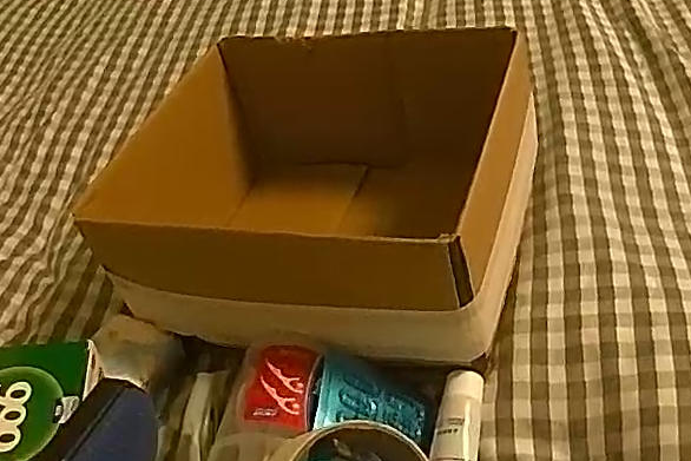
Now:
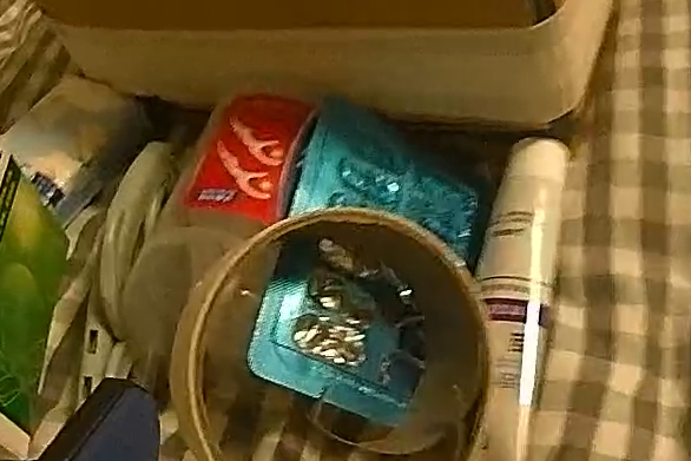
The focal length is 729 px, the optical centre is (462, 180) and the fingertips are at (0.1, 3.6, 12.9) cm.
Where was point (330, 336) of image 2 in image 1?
out of view
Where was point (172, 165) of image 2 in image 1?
[225, 390]
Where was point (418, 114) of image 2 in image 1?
[385, 357]
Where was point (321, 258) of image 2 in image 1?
[334, 451]
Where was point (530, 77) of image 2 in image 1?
[457, 336]
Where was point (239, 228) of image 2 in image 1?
[279, 433]
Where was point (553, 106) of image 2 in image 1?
[473, 352]
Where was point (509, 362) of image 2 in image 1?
out of view
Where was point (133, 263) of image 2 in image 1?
[206, 454]
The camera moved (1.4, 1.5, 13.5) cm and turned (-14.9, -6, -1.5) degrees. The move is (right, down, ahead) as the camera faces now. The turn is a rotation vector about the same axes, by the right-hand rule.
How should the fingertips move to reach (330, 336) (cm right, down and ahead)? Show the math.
Match in image 1: out of view, so can't triangulate
Depth: about 19.0 cm
Right of the camera = (x - centre x) * depth / focal length = (330 - 462) * 19.0 / 729 = -3.4 cm
Down from the camera = (y - centre y) * depth / focal length = (336 - 180) * 19.0 / 729 = 4.1 cm
From the fingertips = (right, down, depth) - fingertips = (-3.4, 4.1, 19.0) - (0.1, 3.6, 12.9) = (-3.5, 0.5, 6.1) cm
Between the fingers? no
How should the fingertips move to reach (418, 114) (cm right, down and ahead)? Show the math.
Match in image 1: (385, 357)
Lens distortion: too large to triangulate
Depth: about 23.8 cm
Right of the camera = (x - centre x) * depth / focal length = (418 - 462) * 23.8 / 729 = -1.4 cm
Down from the camera = (y - centre y) * depth / focal length = (114 - 180) * 23.8 / 729 = -2.2 cm
From the fingertips = (right, down, depth) - fingertips = (-1.4, -2.2, 23.8) - (0.1, 3.6, 12.9) = (-1.5, -5.8, 10.9) cm
Between the fingers? no
